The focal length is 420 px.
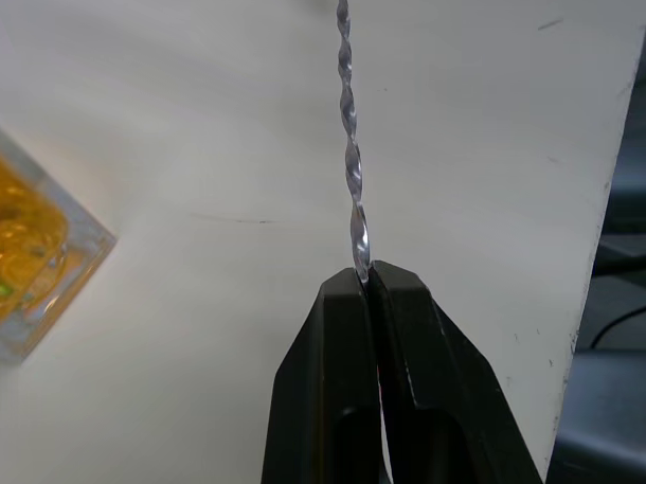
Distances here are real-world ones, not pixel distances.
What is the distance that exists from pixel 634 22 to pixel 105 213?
262 millimetres

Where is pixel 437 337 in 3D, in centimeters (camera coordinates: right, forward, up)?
(1.8, 6.7, -1.5)

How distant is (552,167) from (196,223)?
0.472 ft

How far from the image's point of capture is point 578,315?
5.58 inches

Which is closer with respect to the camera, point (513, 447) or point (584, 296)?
point (513, 447)

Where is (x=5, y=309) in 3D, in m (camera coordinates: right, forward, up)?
(-0.095, 0.125, -0.020)

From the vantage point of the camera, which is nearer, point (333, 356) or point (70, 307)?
point (333, 356)

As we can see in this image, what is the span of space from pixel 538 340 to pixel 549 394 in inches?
0.67

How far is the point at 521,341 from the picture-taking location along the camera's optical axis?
13.8 centimetres

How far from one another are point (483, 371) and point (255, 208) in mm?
115

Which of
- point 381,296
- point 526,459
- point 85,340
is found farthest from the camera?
point 85,340

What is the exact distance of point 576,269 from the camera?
14.9 cm

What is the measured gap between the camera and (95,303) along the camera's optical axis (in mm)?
146

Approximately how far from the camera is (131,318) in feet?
0.472

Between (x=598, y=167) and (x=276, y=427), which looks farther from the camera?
(x=598, y=167)

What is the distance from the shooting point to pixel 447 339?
0.067 m

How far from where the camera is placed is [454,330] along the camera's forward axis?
7.0 cm

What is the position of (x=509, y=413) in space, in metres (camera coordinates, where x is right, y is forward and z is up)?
(0.027, 0.060, -0.025)

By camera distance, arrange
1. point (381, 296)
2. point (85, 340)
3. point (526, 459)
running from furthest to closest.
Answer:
1. point (85, 340)
2. point (381, 296)
3. point (526, 459)

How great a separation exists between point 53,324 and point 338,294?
0.388ft

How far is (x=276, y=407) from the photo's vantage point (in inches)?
2.45

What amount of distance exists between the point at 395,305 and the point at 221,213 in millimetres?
105

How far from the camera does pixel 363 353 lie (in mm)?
64
